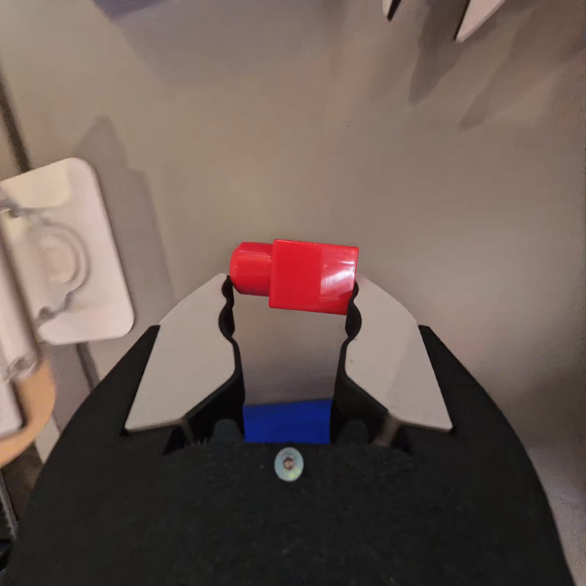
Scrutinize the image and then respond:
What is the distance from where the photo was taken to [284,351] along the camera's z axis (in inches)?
11.54

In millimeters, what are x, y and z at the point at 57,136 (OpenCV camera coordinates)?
(-288, -191, 300)

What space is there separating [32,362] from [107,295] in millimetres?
143

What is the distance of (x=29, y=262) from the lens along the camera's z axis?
1.105 feet

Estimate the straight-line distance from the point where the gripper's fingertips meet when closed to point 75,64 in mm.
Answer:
375

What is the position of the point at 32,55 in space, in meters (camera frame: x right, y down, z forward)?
(-0.304, -0.277, 0.287)

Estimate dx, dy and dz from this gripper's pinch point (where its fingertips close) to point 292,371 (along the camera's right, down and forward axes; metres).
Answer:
(0.001, 0.105, 0.153)

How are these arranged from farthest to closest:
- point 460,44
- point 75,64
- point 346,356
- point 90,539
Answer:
point 75,64
point 460,44
point 346,356
point 90,539

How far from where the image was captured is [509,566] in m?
0.037

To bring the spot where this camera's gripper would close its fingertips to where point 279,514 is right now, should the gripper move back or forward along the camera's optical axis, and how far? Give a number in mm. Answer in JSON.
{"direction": "back", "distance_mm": 101}

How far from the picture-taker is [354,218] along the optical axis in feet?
0.819

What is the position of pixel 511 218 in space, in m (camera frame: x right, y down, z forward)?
(0.198, -0.068, 0.222)

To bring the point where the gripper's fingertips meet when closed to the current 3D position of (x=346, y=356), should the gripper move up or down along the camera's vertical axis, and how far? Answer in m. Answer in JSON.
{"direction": "down", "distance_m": 0.030}

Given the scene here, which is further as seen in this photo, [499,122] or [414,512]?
[499,122]

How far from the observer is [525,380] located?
0.804ft

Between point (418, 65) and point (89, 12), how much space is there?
34.9cm

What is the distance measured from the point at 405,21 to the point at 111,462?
341 mm

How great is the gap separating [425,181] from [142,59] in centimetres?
32.3

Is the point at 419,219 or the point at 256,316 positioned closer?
the point at 419,219

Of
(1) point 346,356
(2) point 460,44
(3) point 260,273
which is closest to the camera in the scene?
(1) point 346,356

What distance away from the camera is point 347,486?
0.046 m

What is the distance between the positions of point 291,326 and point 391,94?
245 mm

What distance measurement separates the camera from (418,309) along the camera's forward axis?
0.253 meters

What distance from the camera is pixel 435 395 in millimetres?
66

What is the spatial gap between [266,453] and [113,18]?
0.429 meters

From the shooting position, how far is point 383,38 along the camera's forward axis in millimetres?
217

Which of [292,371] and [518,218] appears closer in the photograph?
[518,218]
